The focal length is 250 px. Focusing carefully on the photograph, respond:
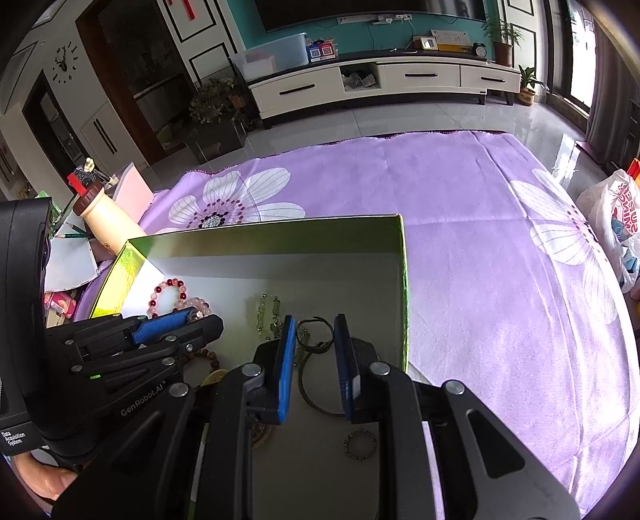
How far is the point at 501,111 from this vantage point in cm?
118.3

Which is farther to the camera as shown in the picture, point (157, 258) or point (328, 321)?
point (157, 258)

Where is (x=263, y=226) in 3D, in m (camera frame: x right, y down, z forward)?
(-0.036, -0.023, 0.165)

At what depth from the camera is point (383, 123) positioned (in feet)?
4.160

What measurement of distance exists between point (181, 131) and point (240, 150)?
5.692ft

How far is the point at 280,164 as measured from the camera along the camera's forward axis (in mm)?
352

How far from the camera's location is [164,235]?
195mm

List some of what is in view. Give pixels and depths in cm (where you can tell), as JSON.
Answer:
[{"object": "small ring", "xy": [346, 442]}, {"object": "bangle", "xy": [316, 404]}, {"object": "box", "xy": [360, 287], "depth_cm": 19.5}]

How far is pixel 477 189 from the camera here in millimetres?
231

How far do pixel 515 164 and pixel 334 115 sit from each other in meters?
1.504

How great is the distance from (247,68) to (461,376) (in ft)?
5.814

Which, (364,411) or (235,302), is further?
(235,302)

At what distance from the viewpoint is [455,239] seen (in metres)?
0.202

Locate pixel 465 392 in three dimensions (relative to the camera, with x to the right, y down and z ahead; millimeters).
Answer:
(47, 41, 59)

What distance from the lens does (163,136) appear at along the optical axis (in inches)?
89.23

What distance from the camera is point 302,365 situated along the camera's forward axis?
0.557 feet

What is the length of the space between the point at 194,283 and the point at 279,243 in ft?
0.440

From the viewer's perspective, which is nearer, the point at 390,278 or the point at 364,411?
the point at 364,411
